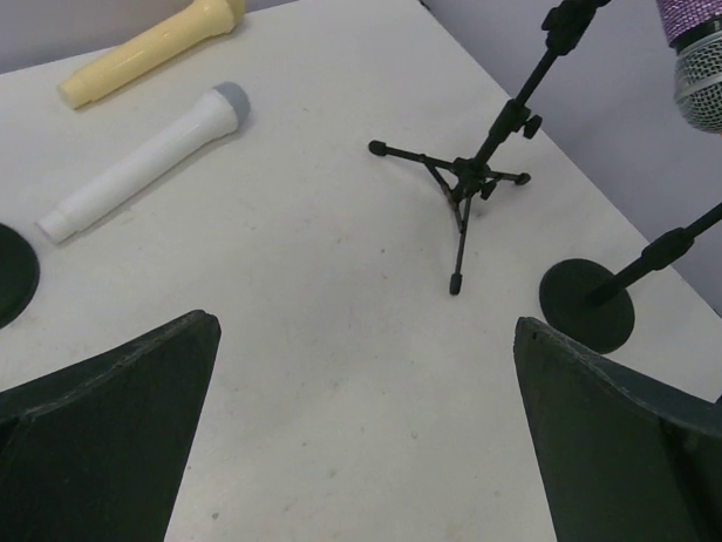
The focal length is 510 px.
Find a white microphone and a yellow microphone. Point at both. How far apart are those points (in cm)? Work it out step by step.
White microphone: pixel (216, 116), depth: about 50.5 cm
Yellow microphone: pixel (209, 19), depth: about 56.7 cm
Difference across the image: about 13.2 cm
Depth difference = 56.7 - 50.5 = 6.2 cm
Total distance = sqrt(difference across the image^2 + depth difference^2) = sqrt(13.2^2 + 6.2^2) = 14.6 cm
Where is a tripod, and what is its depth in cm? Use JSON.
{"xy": [567, 19], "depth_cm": 35.6}
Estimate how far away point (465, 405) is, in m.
0.473
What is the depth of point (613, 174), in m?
0.692
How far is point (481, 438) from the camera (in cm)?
46.2
